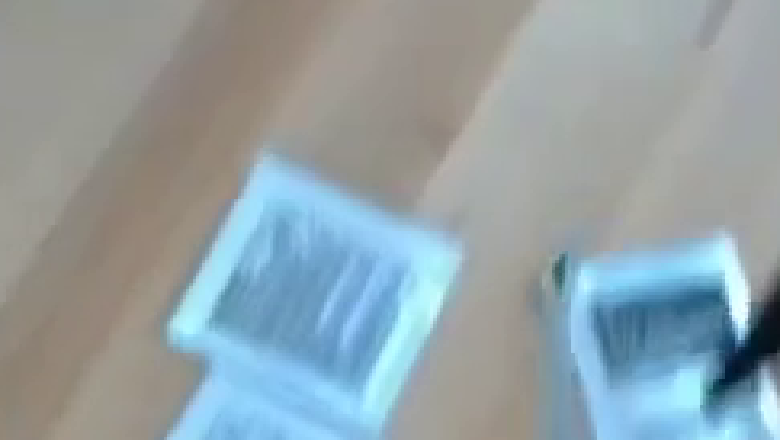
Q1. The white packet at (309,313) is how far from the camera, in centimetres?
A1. 25.5 centimetres

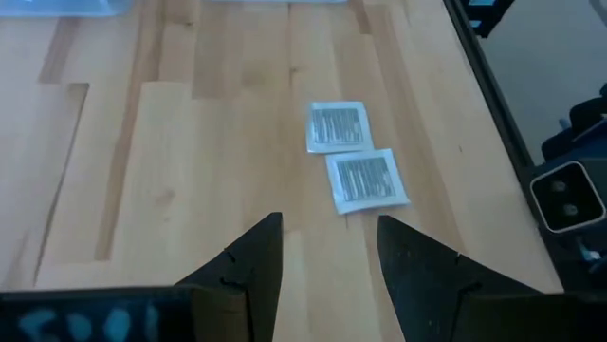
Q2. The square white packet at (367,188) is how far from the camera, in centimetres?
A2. 24.1 centimetres

